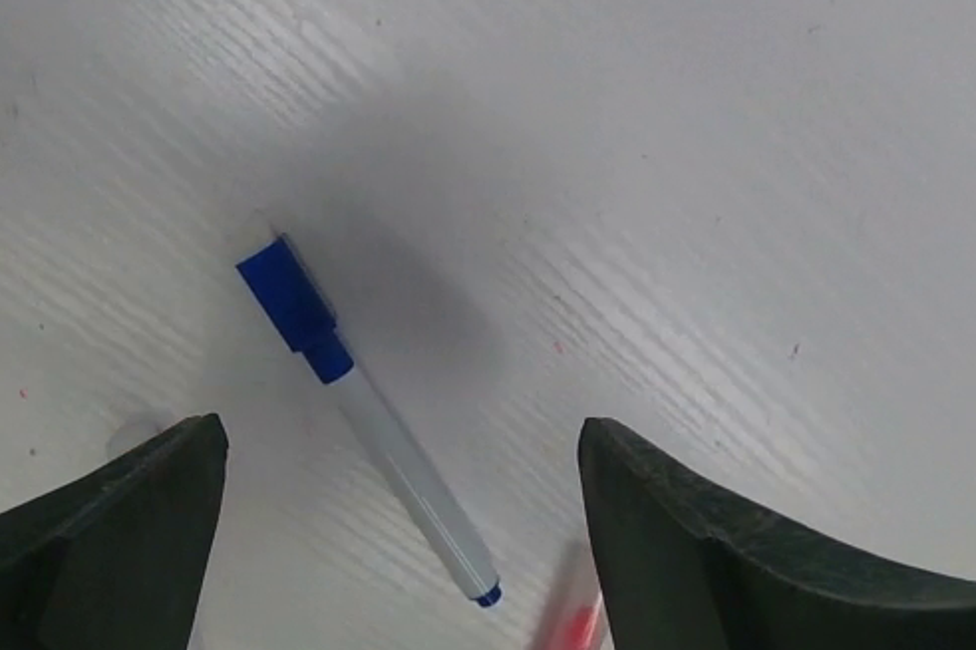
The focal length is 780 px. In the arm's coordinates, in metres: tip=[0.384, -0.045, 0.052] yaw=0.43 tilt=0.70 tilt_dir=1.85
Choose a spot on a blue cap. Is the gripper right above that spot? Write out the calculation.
Blue cap: pixel (287, 309)
Spot straight below the gripper: (388, 388)
Gap right in the image ≈ -0.022 m
Gap up in the image ≈ 0.020 m
Image right, in the arm's axes = (cos(yaw), sin(yaw)) = (cos(0.43), sin(0.43)) = (0.909, 0.417)
Image up, in the arm's axes = (-sin(yaw), cos(yaw)) = (-0.417, 0.909)
Move = gap right × image right + gap up × image up = -0.022 × (0.909, 0.417) + 0.020 × (-0.417, 0.909) = (-0.028, 0.009) m
Target = tip + move = (0.384, -0.045) + (-0.028, 0.009) = (0.356, -0.036) m
Distance to move = √((-0.028)² + 0.009²) = 0.029 m
Lined up (within 0.02 m)? 0.029 ≥ 0.02, so no
